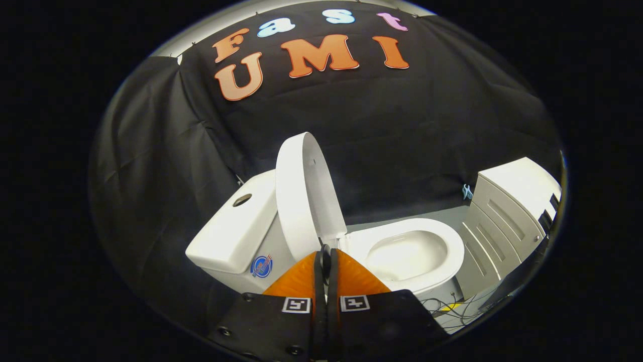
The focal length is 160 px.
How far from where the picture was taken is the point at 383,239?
52.1 centimetres

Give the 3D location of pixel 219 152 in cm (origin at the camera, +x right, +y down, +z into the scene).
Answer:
(-73.8, -27.9, 94.5)

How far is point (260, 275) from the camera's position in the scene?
208 millimetres

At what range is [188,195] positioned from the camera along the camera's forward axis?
71.4 centimetres

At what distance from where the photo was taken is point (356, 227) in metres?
1.348

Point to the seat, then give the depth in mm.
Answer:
(454, 251), 349 mm

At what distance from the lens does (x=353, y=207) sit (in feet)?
4.161

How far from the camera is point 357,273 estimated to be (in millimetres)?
100

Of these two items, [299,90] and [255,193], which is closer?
[255,193]

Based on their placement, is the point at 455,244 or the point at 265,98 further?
the point at 265,98

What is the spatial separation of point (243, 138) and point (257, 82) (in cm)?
43.9

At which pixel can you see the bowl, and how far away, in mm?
[407, 254], 542 mm

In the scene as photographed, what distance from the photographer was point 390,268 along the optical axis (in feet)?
1.797

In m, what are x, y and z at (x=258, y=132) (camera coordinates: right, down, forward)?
(-0.433, -0.400, 0.934)

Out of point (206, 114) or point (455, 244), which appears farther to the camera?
point (206, 114)

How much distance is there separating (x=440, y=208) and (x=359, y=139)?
1.019 m

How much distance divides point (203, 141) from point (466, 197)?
2.108 m

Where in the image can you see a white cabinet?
(507, 206)

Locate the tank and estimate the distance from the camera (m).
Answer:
(233, 225), 0.240 m

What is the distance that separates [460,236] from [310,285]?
78.0 centimetres

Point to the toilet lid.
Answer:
(301, 193)

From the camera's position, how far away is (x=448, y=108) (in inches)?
28.85
